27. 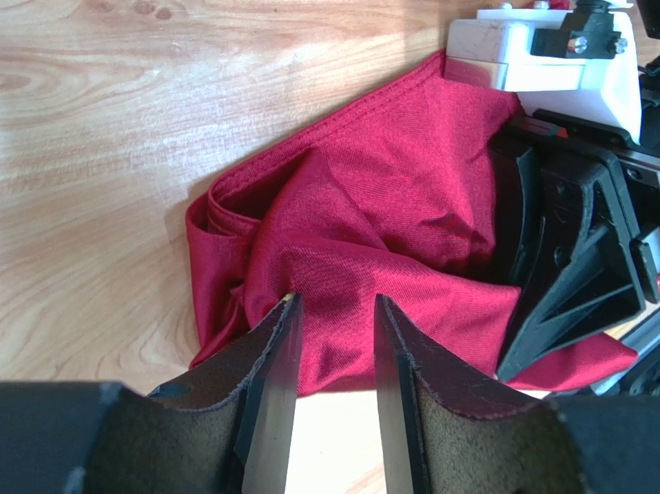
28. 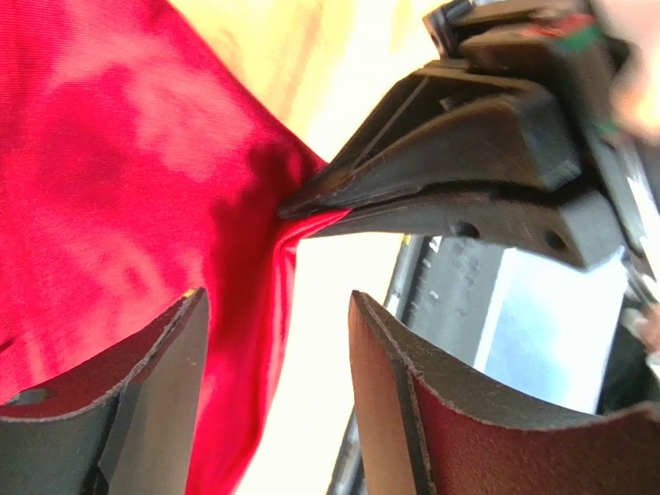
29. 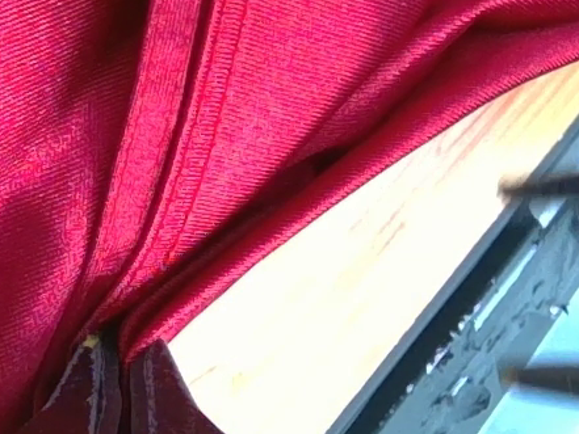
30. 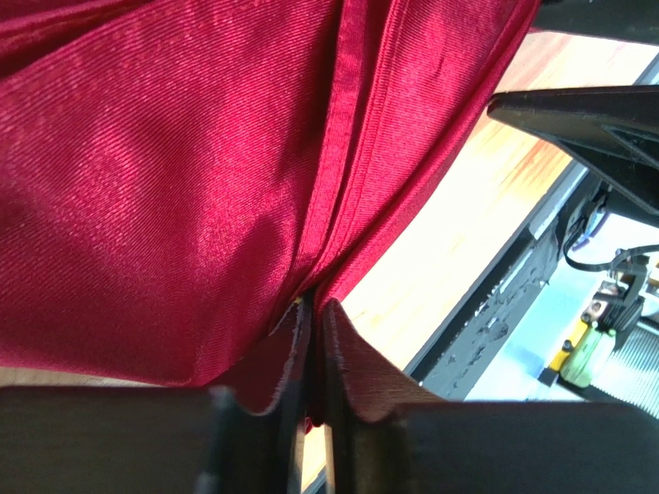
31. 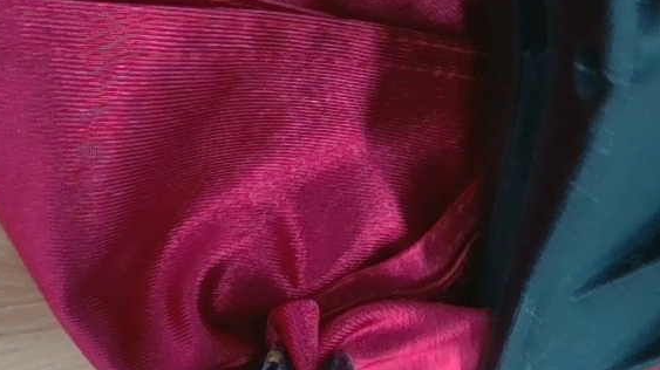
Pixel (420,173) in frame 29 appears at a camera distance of 25.2 cm.
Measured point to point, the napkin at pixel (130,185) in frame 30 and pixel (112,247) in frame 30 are 1.4 cm apart.
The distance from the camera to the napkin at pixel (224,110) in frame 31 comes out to 13.4 cm.
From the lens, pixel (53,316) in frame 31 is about 13.5 cm away.
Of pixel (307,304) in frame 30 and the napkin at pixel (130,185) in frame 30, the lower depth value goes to the napkin at pixel (130,185) in frame 30.
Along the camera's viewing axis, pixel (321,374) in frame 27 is 16.6 cm out.
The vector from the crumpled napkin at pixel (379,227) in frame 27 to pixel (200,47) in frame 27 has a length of 9.4 cm.
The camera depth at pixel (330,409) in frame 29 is 27.2 cm.
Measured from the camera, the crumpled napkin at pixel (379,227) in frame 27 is 18.6 cm away.
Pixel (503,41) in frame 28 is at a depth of 13.5 cm.
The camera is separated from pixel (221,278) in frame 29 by 15.1 cm.
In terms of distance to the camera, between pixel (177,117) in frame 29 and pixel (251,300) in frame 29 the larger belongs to pixel (251,300) in frame 29.
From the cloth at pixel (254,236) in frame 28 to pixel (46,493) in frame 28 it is 17.3 cm.
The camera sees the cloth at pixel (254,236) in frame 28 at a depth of 22.2 cm.
